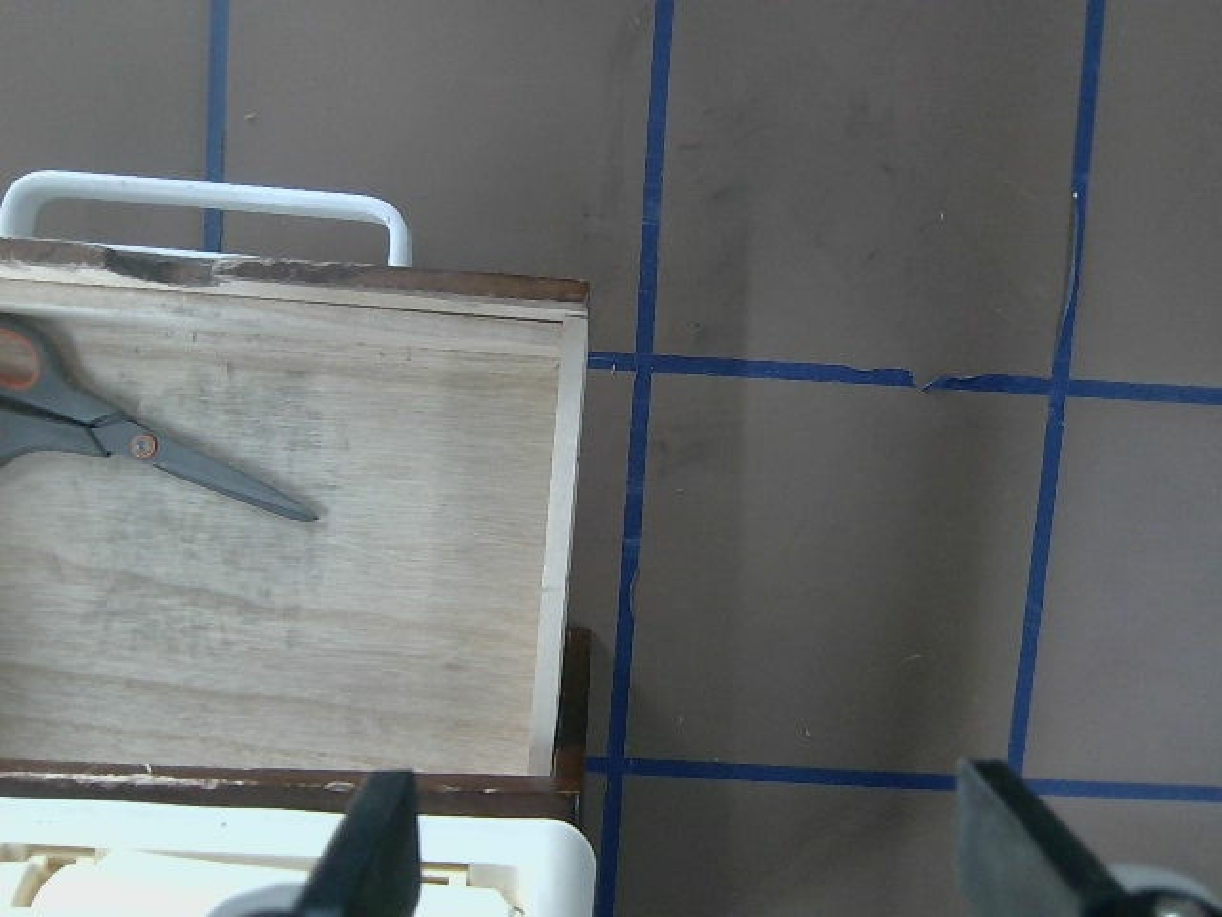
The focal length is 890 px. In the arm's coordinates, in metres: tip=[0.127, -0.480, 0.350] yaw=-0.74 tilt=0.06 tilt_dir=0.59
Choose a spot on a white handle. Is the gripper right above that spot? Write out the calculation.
White handle: at (31, 190)
Going straight down, the gripper lands at: (633, 536)
Offset right in the picture ≈ -0.242 m
Offset up in the picture ≈ 0.164 m
Picture right, in the arm's axes = (cos(yaw), sin(yaw)) = (cos(-0.74), sin(-0.74)) = (0.738, -0.674)
Picture up, in the arm's axes = (-sin(yaw), cos(yaw)) = (0.674, 0.738)
Move = offset right × picture right + offset up × picture up = -0.242 × (0.738, -0.674) + 0.164 × (0.674, 0.738) = (-0.068, 0.284) m
New position = tip + move = (0.127, -0.480) + (-0.068, 0.284) = (0.059, -0.196) m
Distance to move = √((-0.068)² + 0.284²) = 0.292 m
Lined up (within 0.02 m)? 0.292 ≥ 0.02, so no
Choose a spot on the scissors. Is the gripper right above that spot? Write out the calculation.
Scissors: at (48, 415)
Going straight down, the gripper lands at: (633, 536)
Offset right in the picture ≈ -0.256 m
Offset up in the picture ≈ 0.074 m
Picture right, in the arm's axes = (cos(yaw), sin(yaw)) = (cos(-0.74), sin(-0.74)) = (0.738, -0.674)
Picture up, in the arm's axes = (-sin(yaw), cos(yaw)) = (0.674, 0.738)
Move = offset right × picture right + offset up × picture up = -0.256 × (0.738, -0.674) + 0.074 × (0.674, 0.738) = (-0.139, 0.227) m
New position = tip + move = (0.127, -0.480) + (-0.139, 0.227) = (-0.012, -0.253) m
Distance to move = √((-0.139)² + 0.227²) = 0.266 m
Lined up (within 0.02 m)? 0.266 ≥ 0.02, so no
